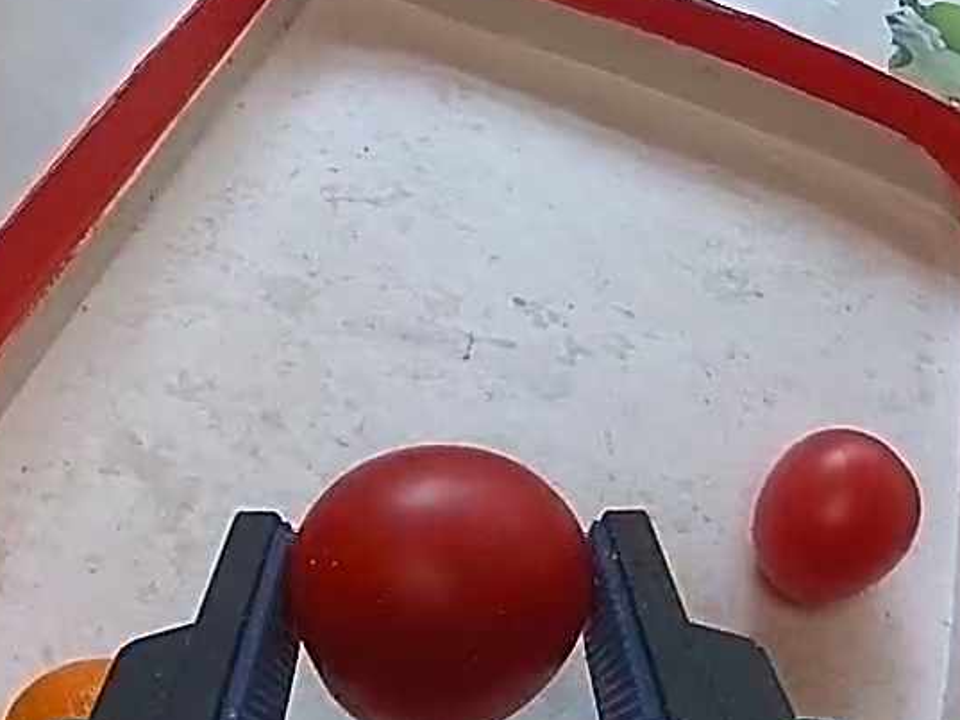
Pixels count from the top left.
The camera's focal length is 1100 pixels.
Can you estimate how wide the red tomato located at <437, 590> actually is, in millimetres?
It's about 30 millimetres across.
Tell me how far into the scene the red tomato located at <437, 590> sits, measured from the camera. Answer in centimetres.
The red tomato located at <437, 590> sits about 10.3 centimetres away.
